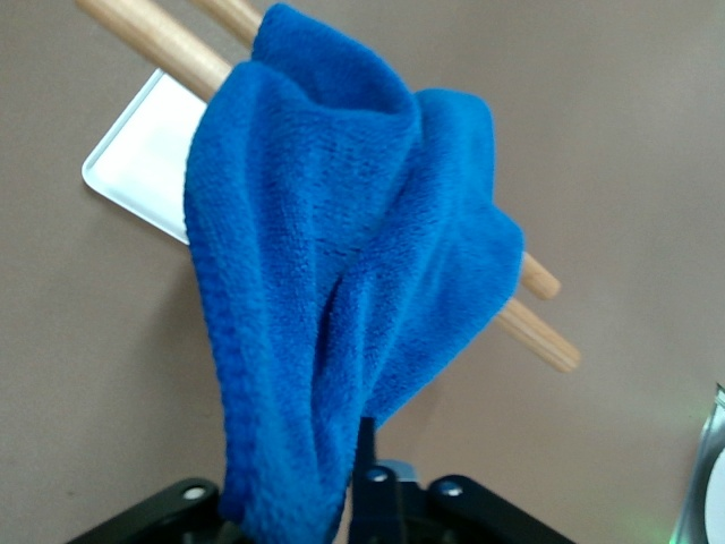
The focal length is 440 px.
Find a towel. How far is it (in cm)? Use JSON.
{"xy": [329, 260], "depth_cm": 13.7}
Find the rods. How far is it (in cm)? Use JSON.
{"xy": [153, 41], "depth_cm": 12.9}
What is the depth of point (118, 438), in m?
0.238
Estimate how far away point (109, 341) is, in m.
0.238
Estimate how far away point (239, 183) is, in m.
0.120
